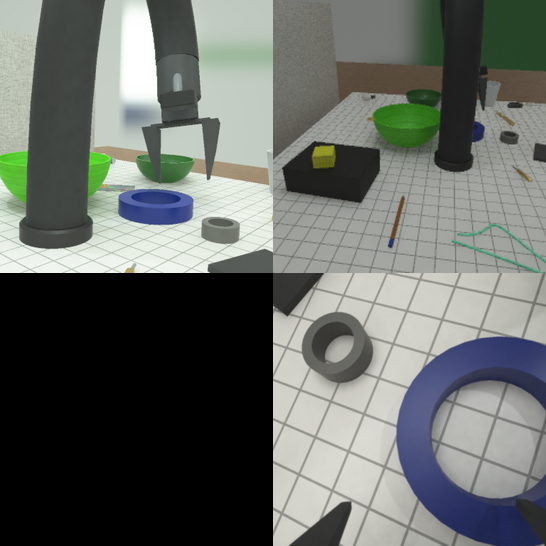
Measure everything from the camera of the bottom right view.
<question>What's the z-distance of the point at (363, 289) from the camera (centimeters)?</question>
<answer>19.1 cm</answer>
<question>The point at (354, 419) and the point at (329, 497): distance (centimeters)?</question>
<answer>5.6 cm</answer>
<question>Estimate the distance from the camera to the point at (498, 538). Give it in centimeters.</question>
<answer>11.8 cm</answer>
